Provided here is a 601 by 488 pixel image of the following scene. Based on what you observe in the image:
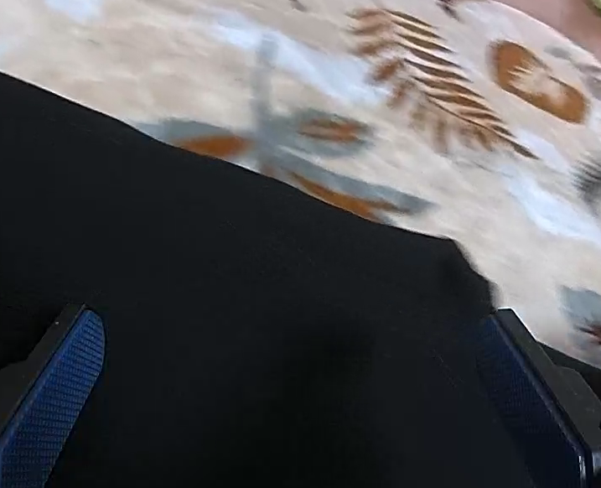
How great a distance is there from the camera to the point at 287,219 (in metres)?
0.17

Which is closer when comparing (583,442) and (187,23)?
(583,442)

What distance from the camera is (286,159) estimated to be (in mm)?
217

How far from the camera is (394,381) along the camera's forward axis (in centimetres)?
15.5

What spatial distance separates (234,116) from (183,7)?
0.265 ft

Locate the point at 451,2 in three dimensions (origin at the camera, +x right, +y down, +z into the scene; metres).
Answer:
(0.151, -0.234, 0.453)

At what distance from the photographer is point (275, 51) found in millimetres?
245

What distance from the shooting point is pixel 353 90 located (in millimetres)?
275

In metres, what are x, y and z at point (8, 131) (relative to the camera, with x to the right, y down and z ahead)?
(-0.087, -0.031, 0.133)

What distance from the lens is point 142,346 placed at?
12.5 cm

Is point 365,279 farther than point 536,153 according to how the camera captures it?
No

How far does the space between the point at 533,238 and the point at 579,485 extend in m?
0.23

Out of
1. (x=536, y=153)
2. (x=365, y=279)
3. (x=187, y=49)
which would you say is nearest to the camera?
(x=365, y=279)

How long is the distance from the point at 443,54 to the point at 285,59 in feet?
0.56

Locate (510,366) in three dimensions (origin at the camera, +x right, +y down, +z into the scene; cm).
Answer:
(4.3, 2.6, 9.8)

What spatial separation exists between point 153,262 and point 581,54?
666 millimetres

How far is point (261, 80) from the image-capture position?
23.1cm

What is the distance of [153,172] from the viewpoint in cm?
15.3

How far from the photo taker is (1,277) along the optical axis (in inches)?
4.44

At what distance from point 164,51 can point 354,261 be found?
0.436 ft

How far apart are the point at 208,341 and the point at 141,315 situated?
1.9 centimetres

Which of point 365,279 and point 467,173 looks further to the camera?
point 467,173

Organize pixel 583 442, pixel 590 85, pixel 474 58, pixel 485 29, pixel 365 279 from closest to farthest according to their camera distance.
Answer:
1. pixel 583 442
2. pixel 365 279
3. pixel 474 58
4. pixel 485 29
5. pixel 590 85
